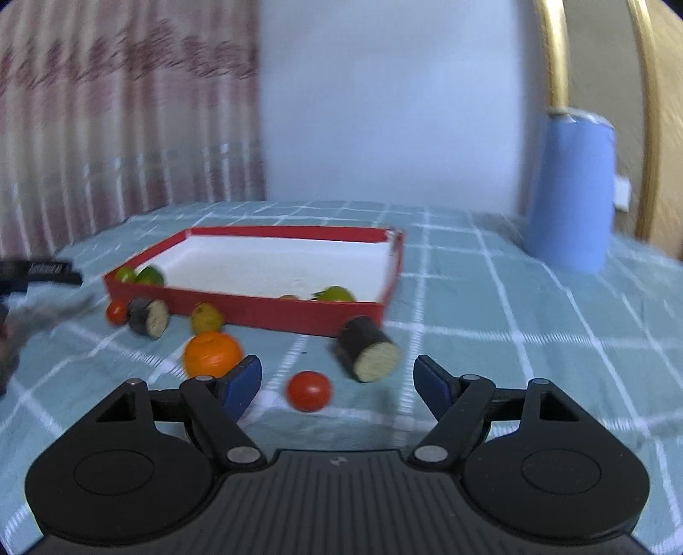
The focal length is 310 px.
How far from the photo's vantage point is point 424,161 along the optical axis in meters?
1.062

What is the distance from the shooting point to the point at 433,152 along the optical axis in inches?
40.62

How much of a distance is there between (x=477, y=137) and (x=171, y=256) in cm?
99.1

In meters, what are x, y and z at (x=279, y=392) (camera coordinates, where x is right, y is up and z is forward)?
(-0.038, -0.071, 0.200)

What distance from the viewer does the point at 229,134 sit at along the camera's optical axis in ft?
4.212

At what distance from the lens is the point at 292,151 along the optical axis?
1.320 m

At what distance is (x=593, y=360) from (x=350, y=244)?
0.312 m

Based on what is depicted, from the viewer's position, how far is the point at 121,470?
0.043m

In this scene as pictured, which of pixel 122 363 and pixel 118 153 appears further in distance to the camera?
pixel 118 153

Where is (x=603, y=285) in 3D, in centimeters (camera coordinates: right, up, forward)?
(35.5, -0.2, 31.8)

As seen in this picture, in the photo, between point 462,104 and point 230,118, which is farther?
point 230,118

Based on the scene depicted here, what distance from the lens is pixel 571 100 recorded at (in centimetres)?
62.9

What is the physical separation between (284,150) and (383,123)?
0.487m

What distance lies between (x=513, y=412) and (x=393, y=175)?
1.163m

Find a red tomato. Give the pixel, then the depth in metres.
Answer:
(309, 391), 0.179 metres

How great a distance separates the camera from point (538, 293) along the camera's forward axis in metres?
0.309

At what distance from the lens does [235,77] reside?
3.900 ft

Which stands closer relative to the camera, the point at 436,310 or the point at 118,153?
the point at 436,310
